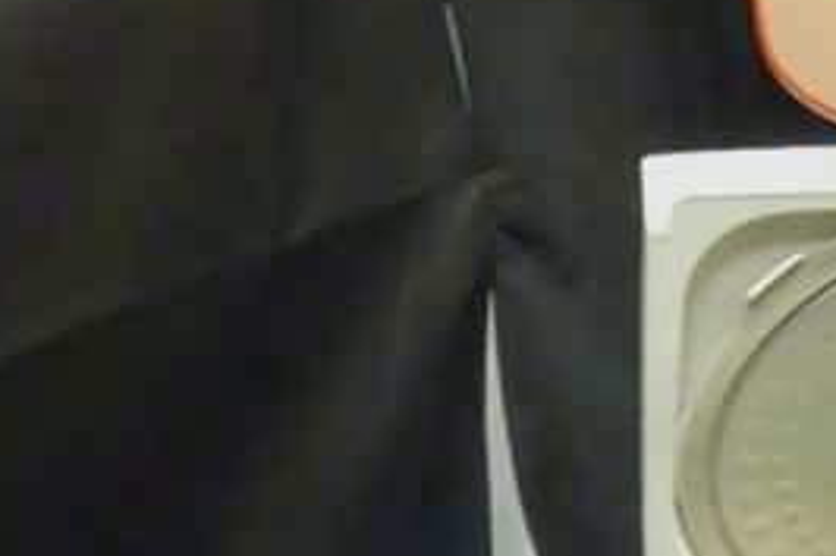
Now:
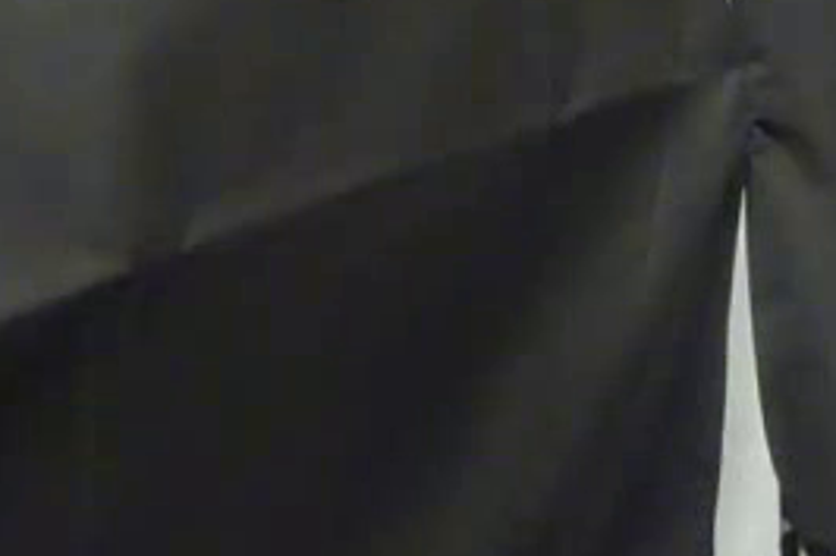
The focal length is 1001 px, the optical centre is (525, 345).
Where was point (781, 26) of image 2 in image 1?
[515, 127]
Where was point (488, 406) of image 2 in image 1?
[230, 524]
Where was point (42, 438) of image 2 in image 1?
out of view
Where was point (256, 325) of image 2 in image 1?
out of view
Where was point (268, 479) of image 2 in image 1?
out of view
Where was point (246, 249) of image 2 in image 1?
out of view
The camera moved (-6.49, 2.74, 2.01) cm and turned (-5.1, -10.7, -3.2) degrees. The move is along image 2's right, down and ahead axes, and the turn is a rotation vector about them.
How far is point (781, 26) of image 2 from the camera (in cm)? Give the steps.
Same point in image 1: (515, 127)
Lens distortion: too large to triangulate
Estimated depth ≈ 90.8 cm
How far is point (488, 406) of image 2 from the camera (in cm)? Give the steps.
Same point in image 1: (230, 524)
Lens distortion: too large to triangulate
Estimated depth ≈ 77.2 cm
